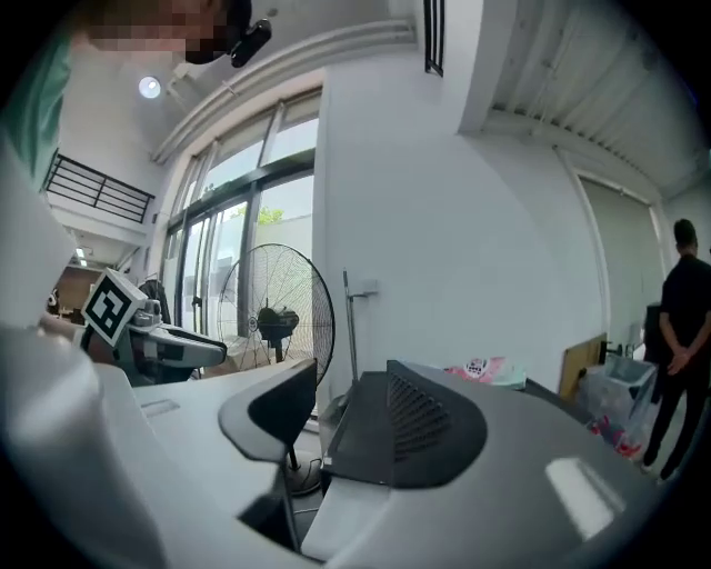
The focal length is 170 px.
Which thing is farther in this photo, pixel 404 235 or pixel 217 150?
pixel 217 150

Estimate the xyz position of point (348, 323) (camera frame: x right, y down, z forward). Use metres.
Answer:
(-0.014, 0.261, 0.928)

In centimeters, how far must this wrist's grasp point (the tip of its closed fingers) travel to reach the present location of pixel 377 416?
40.3

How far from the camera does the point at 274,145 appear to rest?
1.753 meters

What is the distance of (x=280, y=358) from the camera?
800 millimetres

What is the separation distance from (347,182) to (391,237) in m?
0.503

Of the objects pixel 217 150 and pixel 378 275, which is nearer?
pixel 378 275

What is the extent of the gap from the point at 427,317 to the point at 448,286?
0.209 meters

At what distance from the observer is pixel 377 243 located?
0.972 metres

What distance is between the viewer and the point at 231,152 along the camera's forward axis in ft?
6.678

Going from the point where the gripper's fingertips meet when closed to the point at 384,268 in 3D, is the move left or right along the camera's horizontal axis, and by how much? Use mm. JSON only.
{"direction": "right", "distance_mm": 202}

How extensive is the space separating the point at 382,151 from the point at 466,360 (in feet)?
4.768

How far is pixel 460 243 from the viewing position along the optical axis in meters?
0.859

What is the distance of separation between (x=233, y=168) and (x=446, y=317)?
3069 millimetres

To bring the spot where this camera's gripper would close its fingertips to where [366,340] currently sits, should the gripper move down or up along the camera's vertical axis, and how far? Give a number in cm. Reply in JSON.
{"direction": "down", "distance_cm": 30.4}

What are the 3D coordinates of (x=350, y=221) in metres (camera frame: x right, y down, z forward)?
(-0.002, -0.353, 1.025)

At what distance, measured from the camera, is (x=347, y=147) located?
3.627ft

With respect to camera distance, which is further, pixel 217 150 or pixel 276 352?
pixel 217 150

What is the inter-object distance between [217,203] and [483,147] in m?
2.910

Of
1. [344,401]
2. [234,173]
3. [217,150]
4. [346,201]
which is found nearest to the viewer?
[344,401]

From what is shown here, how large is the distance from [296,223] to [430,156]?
1.241 m

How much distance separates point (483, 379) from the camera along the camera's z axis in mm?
388

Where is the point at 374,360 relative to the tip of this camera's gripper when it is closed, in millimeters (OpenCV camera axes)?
(144, 417, 785)

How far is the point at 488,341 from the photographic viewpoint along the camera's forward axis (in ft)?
2.471

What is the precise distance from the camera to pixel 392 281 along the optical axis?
92.7cm

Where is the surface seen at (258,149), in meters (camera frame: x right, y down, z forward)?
(-1.284, -1.786, 1.821)

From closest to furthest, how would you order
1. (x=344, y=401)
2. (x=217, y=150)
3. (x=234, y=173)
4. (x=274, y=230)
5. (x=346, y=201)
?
(x=344, y=401) → (x=346, y=201) → (x=274, y=230) → (x=234, y=173) → (x=217, y=150)
